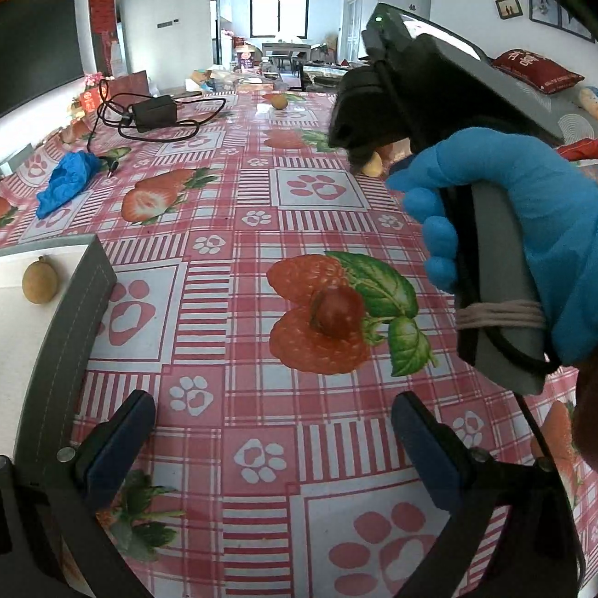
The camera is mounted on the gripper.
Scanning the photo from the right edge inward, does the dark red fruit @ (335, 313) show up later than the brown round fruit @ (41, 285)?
no
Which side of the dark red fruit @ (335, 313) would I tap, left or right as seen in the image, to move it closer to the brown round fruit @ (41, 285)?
right
